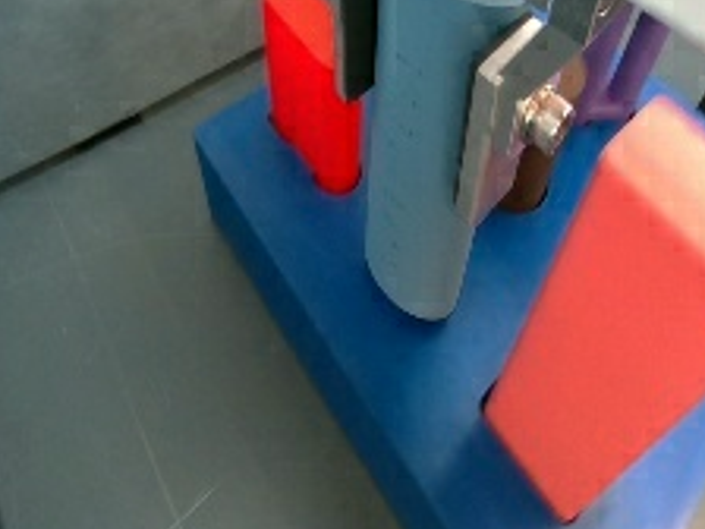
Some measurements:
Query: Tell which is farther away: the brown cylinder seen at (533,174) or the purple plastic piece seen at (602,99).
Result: purple plastic piece
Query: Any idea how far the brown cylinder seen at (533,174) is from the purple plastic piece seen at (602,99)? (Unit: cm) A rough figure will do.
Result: 8
